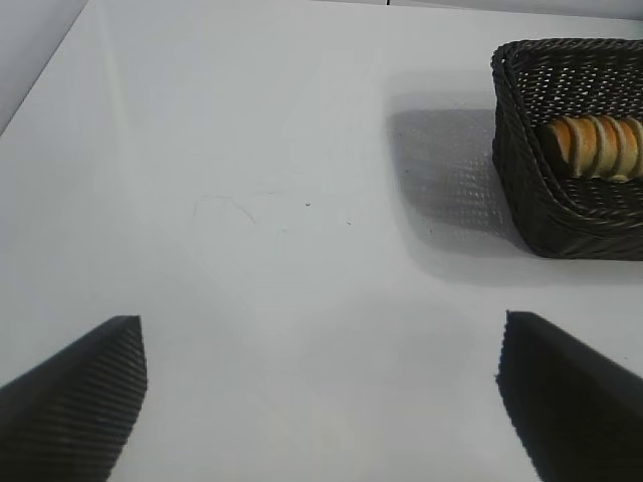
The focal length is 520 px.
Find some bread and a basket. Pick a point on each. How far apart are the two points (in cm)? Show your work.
Bread: pixel (596, 146), depth ≈ 49.2 cm
Basket: pixel (522, 192), depth ≈ 44.5 cm
Difference in the image plane ≈ 9.8 cm
Depth difference = 49.2 − 44.5 = 4.7 cm
Straight-line distance = √(difference in the image plane² + depth difference²) = √(9.8² + 4.7²) = 10.9 cm
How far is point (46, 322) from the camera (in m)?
0.41
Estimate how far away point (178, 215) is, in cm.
47.9
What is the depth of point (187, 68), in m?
0.60
